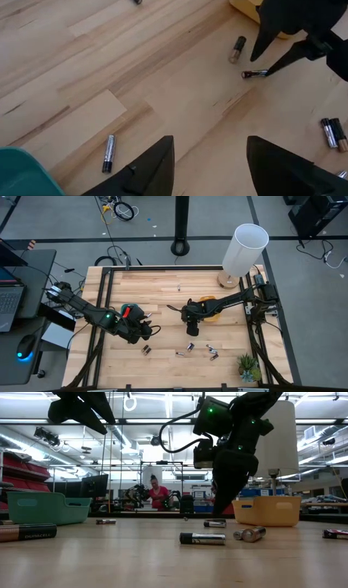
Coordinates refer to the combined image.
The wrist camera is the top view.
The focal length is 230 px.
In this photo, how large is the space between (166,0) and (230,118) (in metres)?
0.232

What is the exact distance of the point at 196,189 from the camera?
0.272 metres

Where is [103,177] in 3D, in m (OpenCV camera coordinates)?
(-0.080, 0.091, 0.270)

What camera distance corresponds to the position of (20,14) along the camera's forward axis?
1.180 feet

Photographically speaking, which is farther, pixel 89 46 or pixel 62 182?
pixel 89 46

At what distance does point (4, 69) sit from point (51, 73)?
0.191ft

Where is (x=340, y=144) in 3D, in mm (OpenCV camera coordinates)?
(231, 64, 305)

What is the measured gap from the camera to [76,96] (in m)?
0.311

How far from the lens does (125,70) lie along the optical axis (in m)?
0.335

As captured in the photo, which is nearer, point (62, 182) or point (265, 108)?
point (62, 182)

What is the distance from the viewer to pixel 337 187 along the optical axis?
5.7 cm

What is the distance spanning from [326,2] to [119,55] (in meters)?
0.260

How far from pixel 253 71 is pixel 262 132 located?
95mm

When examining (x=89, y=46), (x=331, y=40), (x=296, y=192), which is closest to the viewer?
(x=296, y=192)

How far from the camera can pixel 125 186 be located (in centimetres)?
6.2

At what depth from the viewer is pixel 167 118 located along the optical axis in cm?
30.9

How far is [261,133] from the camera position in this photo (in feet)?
1.022

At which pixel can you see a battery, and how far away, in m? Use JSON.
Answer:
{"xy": [108, 152], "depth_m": 0.274}
